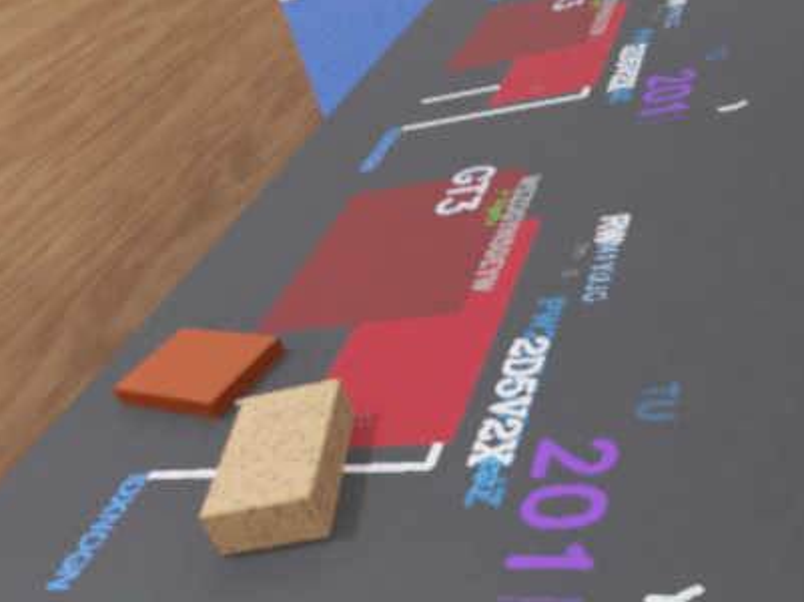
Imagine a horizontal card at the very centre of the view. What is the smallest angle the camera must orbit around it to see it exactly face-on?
About 62 degrees
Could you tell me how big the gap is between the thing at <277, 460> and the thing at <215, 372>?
About 31 mm
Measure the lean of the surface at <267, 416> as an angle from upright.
About 90 degrees
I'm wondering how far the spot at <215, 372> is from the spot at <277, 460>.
About 106 mm
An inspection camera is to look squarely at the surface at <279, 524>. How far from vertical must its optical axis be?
About 90 degrees
